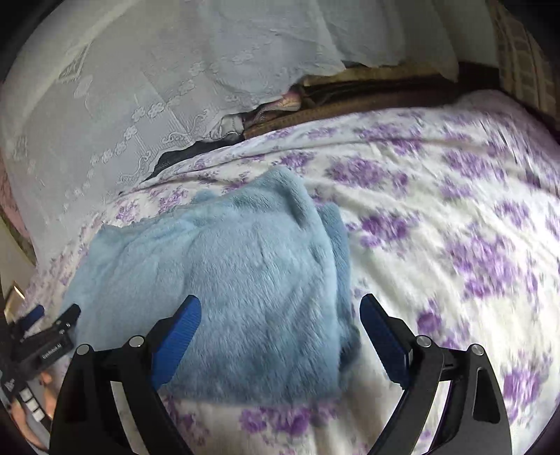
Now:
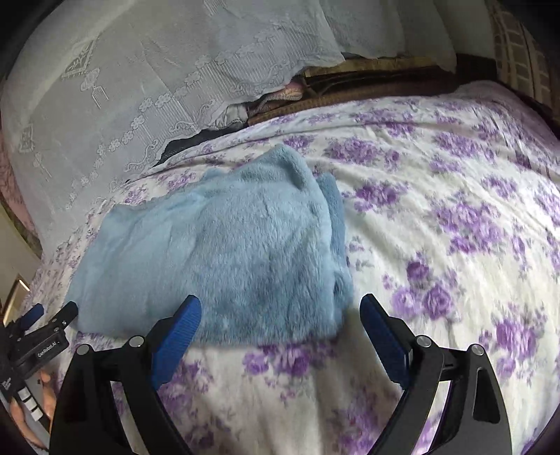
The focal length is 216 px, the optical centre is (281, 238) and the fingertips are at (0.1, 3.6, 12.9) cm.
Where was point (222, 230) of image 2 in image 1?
[211, 276]
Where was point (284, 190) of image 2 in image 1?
[282, 226]
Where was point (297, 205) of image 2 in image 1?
[297, 249]
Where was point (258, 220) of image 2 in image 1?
[252, 267]
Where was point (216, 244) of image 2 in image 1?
[205, 293]
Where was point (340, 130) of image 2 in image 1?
[342, 147]
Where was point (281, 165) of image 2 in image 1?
[278, 191]
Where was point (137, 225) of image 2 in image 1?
[124, 252]
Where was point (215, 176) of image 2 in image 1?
[206, 200]
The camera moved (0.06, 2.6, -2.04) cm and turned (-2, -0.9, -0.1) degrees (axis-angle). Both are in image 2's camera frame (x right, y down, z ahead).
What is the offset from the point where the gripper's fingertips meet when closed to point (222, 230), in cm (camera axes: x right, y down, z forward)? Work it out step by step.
Same point in image 1: (211, 276)
Lens distortion: small
Without the rotation = (211, 276) rotated by (2, 0.9, 0.1) degrees = (215, 268)
Disparity in y = 268 - 230 = 38 px
Pixels from centre = 268 - 238 = 30 px
Depth = (focal length × move down - pixels from centre × move ahead) / disparity = (216 × 2.6 - 30 × (-2.04)) / 38 = (561.6 - (-61.2)) / 38 = 622.8 / 38 = 16.4 cm
Right of the camera ≈ -4.7 cm
Down from the camera ≈ -0.6 cm
Offset = (right, down, depth) - fingertips = (-4.7, -0.6, 16.4) - (0.1, 3.6, 12.9) = (-4.8, -4.2, 3.5) cm
Would the fingertips close on that exact spot? no
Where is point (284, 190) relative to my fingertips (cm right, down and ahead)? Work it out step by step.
Same point in image 1: (282, 226)
Lens distortion: small
Without the rotation = (282, 226) rotated by (2, 0.9, 0.1) degrees = (285, 218)
Disparity in y = 218 - 190 = 28 px
Pixels from centre = 218 - 238 = -20 px
Depth = (focal length × move down - pixels from centre × move ahead) / disparity = (216 × 2.6 - (-20) × (-2.04)) / 28 = (561.6 - 40.8) / 28 = 520.8 / 28 = 18.6 cm
Right of the camera = (x - centre x) × depth / focal length = (284 - 281) × 18.6 / 216 = 0.3 cm
Down from the camera = (y - centre y) × depth / focal length = (190 - 238) × 18.6 / 216 = -4.1 cm
Offset = (right, down, depth) - fingertips = (0.3, -4.1, 18.6) - (0.1, 3.6, 12.9) = (0.2, -7.7, 5.7) cm
Would the fingertips close on that exact spot? no
